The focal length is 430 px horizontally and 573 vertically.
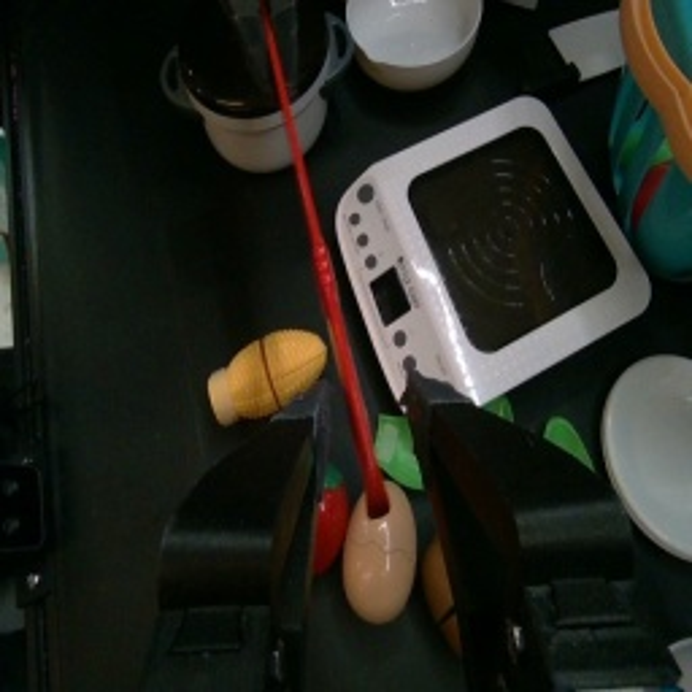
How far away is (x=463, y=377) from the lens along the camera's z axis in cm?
27.5

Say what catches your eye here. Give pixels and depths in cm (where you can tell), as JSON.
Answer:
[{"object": "white scale", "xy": [514, 231], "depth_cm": 31.4}, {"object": "red handle", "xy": [312, 231]}]

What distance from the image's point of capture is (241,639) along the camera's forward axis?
0.067 metres

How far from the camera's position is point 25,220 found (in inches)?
14.29

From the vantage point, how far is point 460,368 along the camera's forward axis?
27.7 cm

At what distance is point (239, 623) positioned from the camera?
0.069m

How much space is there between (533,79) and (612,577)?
401 millimetres

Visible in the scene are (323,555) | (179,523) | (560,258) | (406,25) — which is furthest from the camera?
(406,25)

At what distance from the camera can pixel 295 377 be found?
0.288 metres

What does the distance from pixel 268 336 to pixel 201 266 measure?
0.096m

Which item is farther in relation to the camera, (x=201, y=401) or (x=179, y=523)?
(x=201, y=401)

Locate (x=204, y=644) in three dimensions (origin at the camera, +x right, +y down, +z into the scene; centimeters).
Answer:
(-2.3, 3.6, 6.7)

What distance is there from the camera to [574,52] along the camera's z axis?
0.402m

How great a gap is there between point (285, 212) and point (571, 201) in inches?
8.98

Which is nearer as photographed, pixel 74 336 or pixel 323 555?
pixel 323 555

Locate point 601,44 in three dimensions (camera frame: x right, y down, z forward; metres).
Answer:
(0.244, -0.218, 0.406)

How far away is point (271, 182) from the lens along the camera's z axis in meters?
0.372

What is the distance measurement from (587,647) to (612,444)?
0.261 metres
